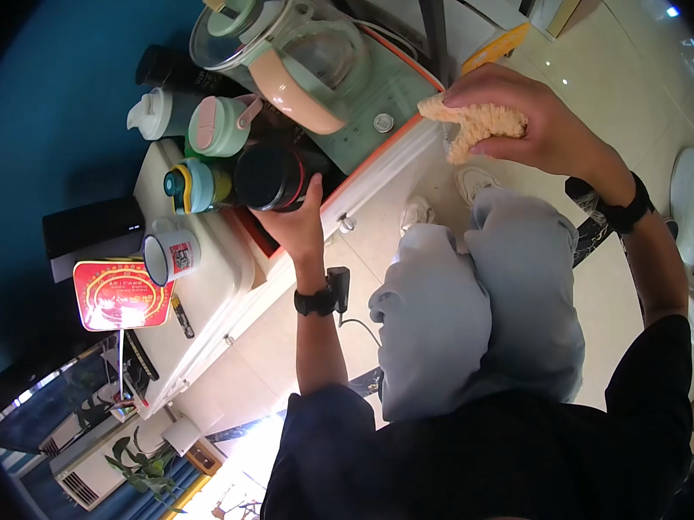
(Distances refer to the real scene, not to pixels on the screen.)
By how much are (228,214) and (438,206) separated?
53.4cm

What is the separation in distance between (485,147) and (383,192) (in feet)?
1.795

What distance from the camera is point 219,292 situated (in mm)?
370

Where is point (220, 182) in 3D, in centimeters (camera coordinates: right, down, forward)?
(-17.6, -10.8, 33.1)

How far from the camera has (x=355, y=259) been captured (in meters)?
0.794

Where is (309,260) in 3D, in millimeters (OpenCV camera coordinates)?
(-48, 0, 343)

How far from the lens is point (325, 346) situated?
0.362 meters

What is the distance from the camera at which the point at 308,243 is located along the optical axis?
1.097ft

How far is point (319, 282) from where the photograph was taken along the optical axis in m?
0.359

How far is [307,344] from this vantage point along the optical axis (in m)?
0.365

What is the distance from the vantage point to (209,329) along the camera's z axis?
0.422 meters

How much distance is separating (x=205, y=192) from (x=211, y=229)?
76 mm

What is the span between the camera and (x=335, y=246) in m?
0.816

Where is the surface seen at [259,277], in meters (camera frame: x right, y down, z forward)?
(-0.166, 0.033, 0.488)

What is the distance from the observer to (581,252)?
55.8 centimetres
